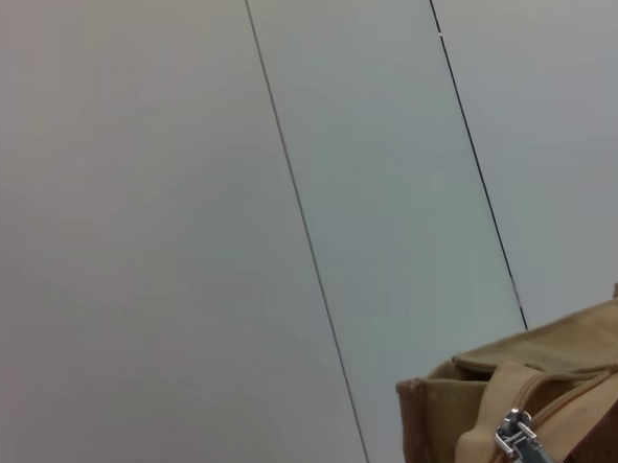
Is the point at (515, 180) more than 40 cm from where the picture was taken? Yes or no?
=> Yes.
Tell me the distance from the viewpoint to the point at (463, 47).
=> Around 67 cm.
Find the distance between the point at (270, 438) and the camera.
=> Around 50 cm.
